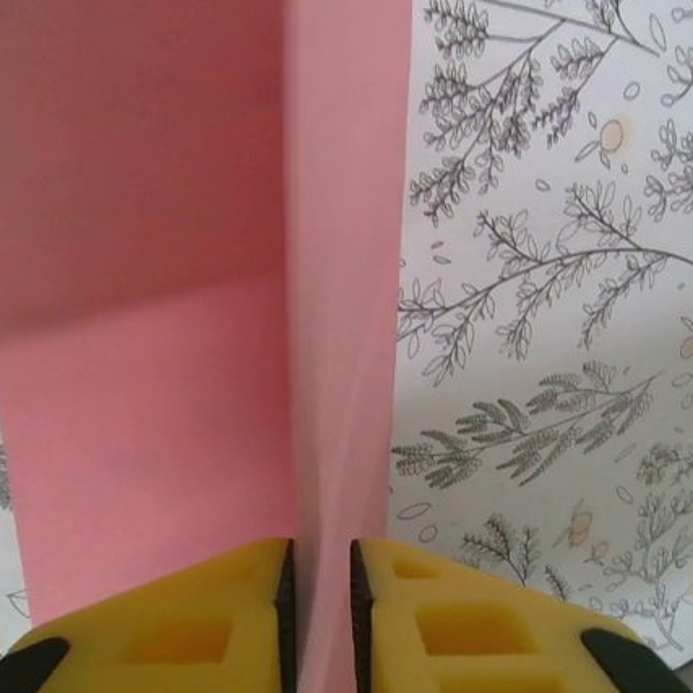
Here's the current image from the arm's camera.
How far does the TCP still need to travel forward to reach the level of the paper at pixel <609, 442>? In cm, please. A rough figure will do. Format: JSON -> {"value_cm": 11}
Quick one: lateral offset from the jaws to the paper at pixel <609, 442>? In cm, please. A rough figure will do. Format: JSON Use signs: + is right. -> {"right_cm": 10}
